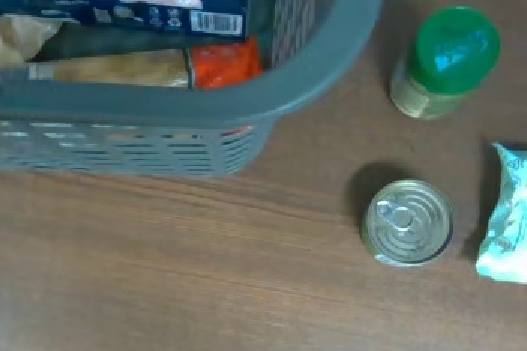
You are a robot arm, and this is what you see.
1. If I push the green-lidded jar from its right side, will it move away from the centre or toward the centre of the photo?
toward the centre
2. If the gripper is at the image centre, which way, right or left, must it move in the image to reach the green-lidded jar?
right
